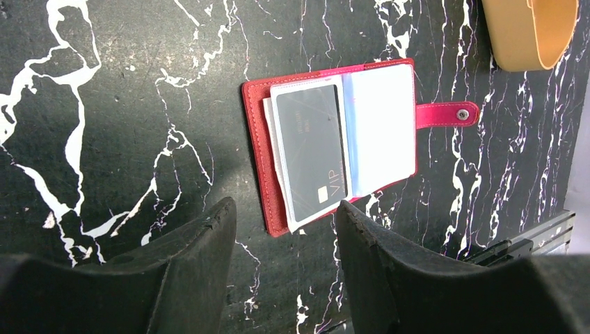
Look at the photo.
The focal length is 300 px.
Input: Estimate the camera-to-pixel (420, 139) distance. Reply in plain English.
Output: The camera is 28 centimeters from pixel (420, 139).
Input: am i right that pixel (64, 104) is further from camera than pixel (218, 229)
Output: yes
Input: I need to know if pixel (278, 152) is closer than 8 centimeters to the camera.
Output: no
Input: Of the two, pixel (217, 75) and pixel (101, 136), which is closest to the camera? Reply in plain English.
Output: Pixel (101, 136).
